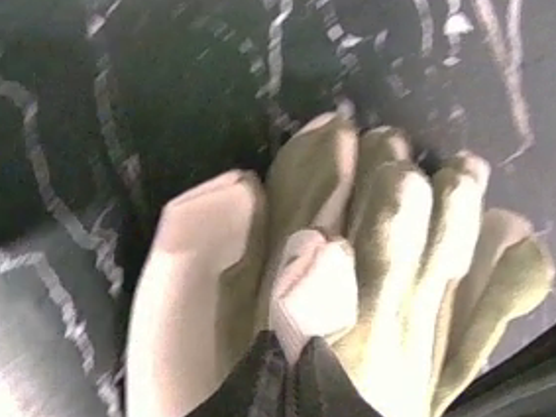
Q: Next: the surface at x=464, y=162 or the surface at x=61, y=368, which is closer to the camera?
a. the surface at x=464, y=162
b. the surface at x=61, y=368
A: b
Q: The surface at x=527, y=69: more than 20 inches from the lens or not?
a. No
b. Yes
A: a
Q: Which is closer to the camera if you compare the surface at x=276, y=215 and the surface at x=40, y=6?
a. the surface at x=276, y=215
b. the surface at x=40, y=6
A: b
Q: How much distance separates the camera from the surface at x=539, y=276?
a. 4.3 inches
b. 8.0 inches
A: b
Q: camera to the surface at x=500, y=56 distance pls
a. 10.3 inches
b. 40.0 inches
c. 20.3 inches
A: a
